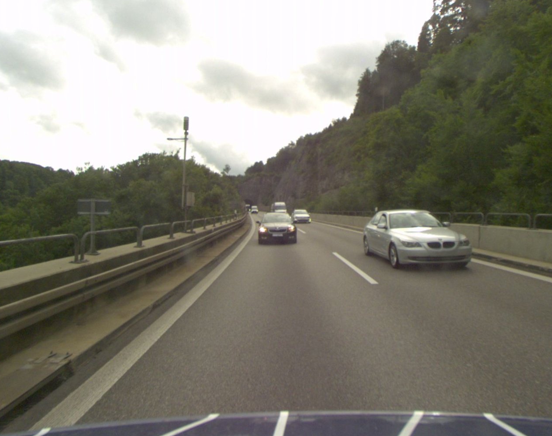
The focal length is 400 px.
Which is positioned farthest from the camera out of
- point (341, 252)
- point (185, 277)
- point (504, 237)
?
point (341, 252)

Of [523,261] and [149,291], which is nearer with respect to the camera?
[149,291]

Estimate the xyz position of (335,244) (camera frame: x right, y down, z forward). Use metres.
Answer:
(2.65, 1.19, 17.76)

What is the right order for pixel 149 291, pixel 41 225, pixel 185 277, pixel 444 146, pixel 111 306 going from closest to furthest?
1. pixel 111 306
2. pixel 149 291
3. pixel 185 277
4. pixel 444 146
5. pixel 41 225

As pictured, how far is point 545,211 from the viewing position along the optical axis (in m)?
12.4

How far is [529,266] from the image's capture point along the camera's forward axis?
9.48 metres

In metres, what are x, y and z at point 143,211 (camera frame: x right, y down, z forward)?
(-21.13, -0.96, 63.65)

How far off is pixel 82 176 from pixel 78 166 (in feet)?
7.70

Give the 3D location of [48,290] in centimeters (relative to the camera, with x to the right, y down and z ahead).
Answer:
(-260, 83, 461)

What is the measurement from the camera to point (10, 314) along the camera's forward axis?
3.96m

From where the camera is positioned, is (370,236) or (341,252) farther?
(341,252)

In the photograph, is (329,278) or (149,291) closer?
(149,291)

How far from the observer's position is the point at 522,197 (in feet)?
46.4

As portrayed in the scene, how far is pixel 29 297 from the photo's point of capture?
4.27 meters

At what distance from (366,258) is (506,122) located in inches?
798

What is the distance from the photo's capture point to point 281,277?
984cm

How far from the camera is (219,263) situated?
41.5 ft

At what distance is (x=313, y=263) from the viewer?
39.2 ft

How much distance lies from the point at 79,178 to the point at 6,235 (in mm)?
17035

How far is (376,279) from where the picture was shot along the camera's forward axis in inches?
359

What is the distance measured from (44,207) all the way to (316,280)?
66.0 metres

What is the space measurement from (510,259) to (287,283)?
6.26m

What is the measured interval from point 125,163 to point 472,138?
67587mm
